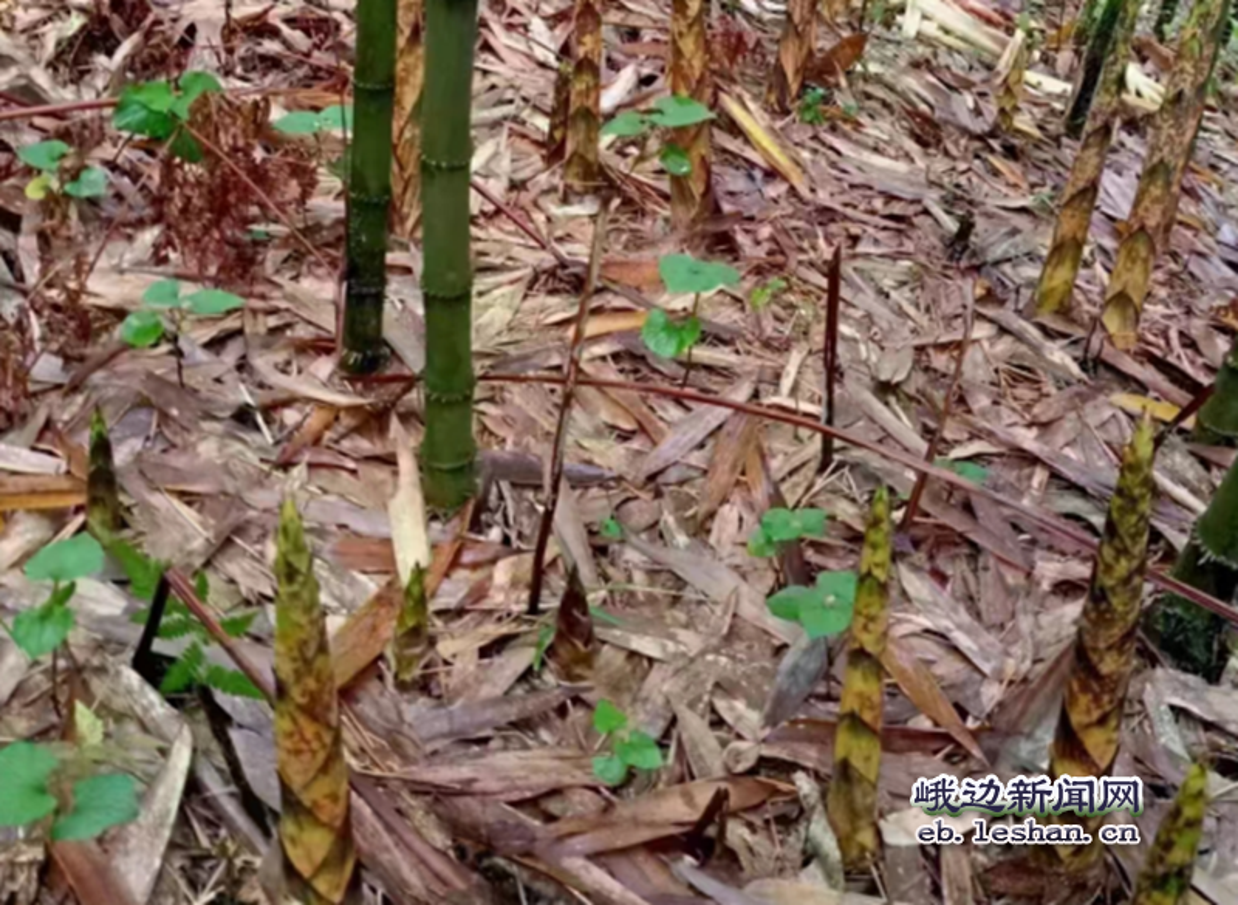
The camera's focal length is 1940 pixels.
1. What's the distance to the young bamboo sprout at pixel 1105,644 from the camera position?
approximately 1.74 metres
2. Can you estimate how far the thin brown twig at pixel 565,409 is from the young bamboo sprout at pixel 1105,644?
approximately 0.65 metres
3. How far is the heart-shaped green leaf at pixel 98,806 from where the picture was taken?
approximately 1.68 metres
4. Camera-to-thin brown twig at pixel 565,409 range?
approximately 2.10 metres
5. I'd like to know the distance between the heart-shaped green leaf at pixel 98,806 and the surface at 522,692.
approximately 0.53 metres
